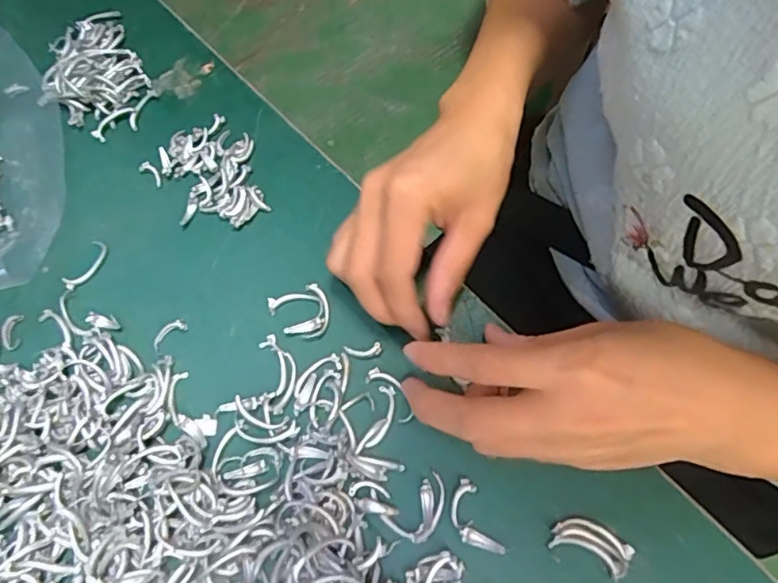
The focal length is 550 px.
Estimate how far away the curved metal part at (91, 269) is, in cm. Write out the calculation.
Endpoints: (107, 246), (65, 291)
Actual size ≈ 3.6 cm
Apparent size = √((107 - 65)² + (291 - 246)²) = 62 px
Distance = focal length · actual size / apparent size = 550 · 3.6 / 62 = 31.9 cm
